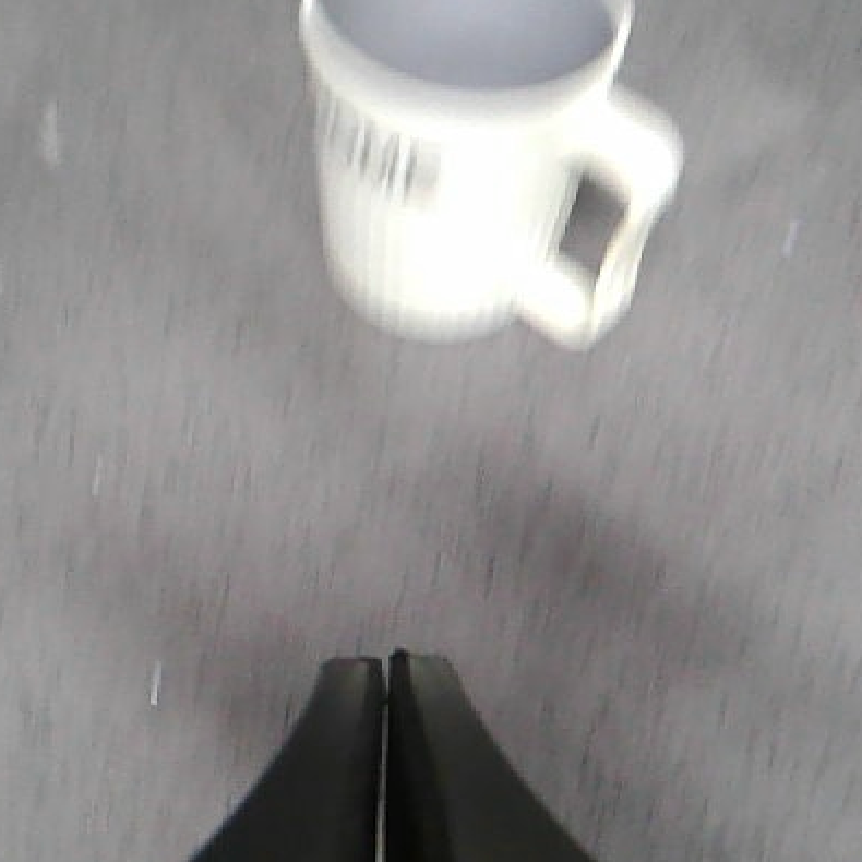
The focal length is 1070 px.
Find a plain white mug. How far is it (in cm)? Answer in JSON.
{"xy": [507, 136], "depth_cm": 26.5}
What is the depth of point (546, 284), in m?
0.34
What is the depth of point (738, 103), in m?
0.40
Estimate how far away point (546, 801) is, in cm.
28.3
